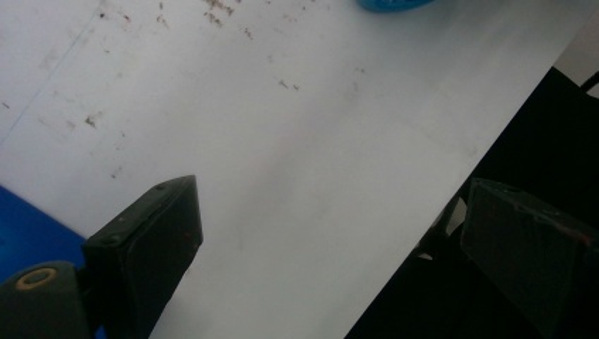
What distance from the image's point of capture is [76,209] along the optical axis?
24.2 cm

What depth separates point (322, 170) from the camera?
0.270 meters

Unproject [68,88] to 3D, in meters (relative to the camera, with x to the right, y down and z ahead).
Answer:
(-0.177, -0.063, 0.233)

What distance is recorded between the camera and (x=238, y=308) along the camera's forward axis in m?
0.267

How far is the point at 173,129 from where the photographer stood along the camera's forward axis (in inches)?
9.86

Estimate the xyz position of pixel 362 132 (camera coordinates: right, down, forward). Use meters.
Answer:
(0.056, -0.034, 0.274)

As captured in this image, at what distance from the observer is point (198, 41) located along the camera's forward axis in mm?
245

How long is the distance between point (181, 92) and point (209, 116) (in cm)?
2.9

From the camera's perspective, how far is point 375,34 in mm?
264

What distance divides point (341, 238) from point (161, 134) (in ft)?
0.579

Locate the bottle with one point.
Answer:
[394, 4]

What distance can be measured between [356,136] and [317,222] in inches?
3.31

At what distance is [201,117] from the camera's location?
25.3 centimetres

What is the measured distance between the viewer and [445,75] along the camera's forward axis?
27.8cm

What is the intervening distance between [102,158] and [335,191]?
0.636ft
